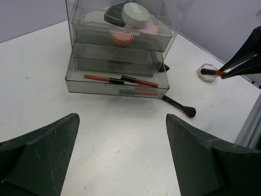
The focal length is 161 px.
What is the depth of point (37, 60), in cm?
48.2
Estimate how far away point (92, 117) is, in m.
0.41
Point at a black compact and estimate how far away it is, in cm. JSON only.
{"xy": [114, 16], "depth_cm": 44.5}
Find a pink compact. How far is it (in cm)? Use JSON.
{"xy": [122, 36], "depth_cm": 38.8}
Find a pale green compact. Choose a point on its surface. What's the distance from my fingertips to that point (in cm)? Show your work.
Where the fingertips would meet: pixel (121, 117), depth: about 14.9 cm
Pale green compact: pixel (135, 14), depth: about 42.6 cm
Ahead = object depth - fingertip depth = 42.6 - 14.9 = 27.7 cm
Right of the fingertips: about 2.7 cm
Down from the fingertips: about -24.4 cm
Distance = sqrt(ahead^2 + right^2 + down^2) = sqrt(27.7^2 + 2.7^2 + (-24.4)^2) = 37.0 cm
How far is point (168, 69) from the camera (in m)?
0.56
